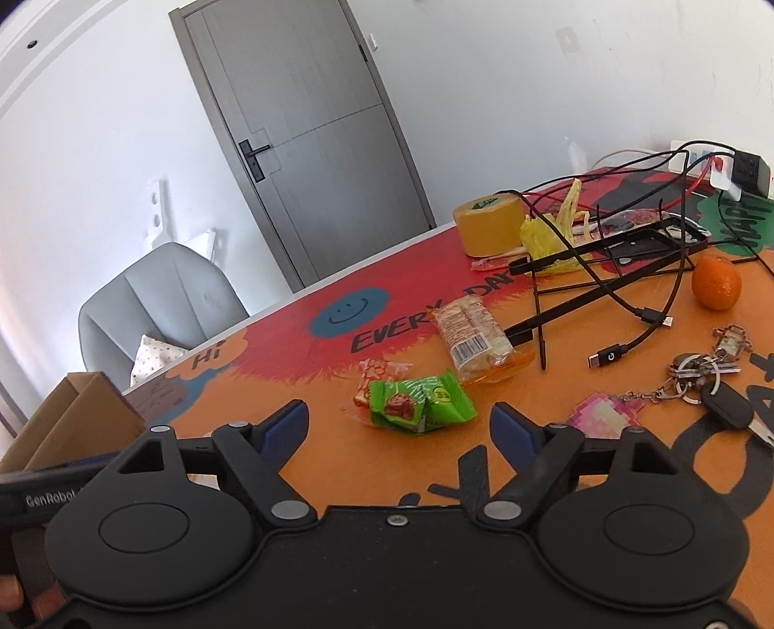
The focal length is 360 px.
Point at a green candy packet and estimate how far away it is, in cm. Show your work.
Location: (423, 405)
Endpoints: (371, 411), (468, 397)
Span in pixels = √((468 - 371)² + (411 - 397)²) = 98 px
Actual span ≈ 5.8 cm
Depth = focal length · actual span / span in pixels = 360 · 5.8 / 98 = 21.3 cm
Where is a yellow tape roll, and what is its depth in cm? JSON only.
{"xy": [490, 221], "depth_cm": 36.4}
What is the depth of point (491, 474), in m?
0.175
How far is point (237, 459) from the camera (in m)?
0.072
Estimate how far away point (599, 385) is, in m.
0.194
